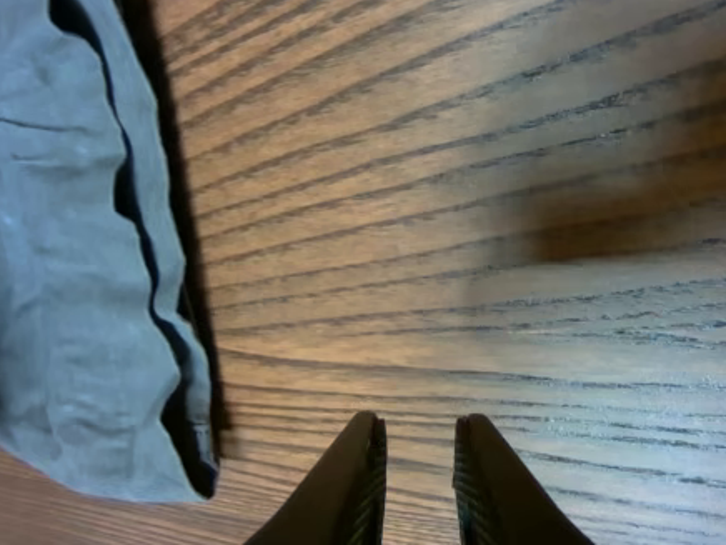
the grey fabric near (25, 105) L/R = left
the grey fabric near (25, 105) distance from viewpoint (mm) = 160
